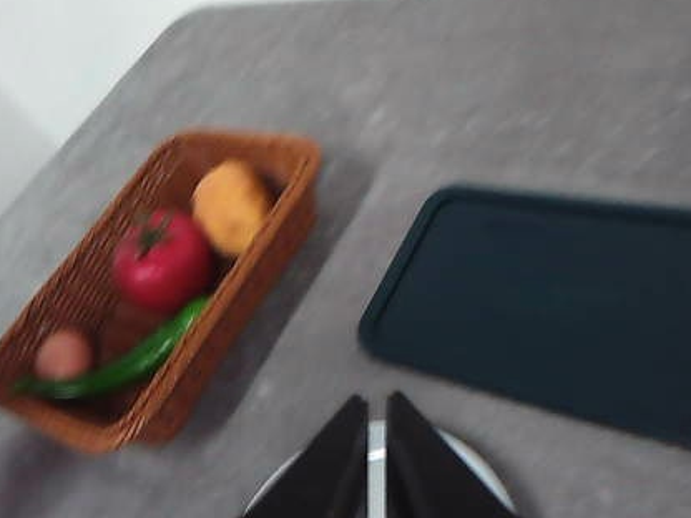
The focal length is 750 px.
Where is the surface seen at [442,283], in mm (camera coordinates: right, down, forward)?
(71, 18, 544)

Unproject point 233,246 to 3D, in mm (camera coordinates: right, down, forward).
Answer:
(-91, -10, 610)

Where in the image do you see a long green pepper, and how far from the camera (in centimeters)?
[127,361], 58.0 centimeters

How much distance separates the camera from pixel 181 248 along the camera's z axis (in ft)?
2.014

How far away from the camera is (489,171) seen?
0.600m

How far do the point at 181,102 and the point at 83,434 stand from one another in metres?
0.479

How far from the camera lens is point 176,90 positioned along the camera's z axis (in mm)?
909

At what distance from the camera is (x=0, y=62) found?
1.155 m

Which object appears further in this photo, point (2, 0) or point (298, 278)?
point (2, 0)

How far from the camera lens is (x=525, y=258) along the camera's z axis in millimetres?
526

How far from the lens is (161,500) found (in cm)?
53.4

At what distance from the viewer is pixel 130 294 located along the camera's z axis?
0.623 meters

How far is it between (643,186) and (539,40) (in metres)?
0.218

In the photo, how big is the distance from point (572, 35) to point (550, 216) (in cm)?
21.7

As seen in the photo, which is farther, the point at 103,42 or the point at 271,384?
the point at 103,42

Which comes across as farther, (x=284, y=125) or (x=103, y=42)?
(x=103, y=42)

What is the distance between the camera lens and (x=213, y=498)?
51.6cm

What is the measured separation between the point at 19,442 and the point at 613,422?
0.472 meters
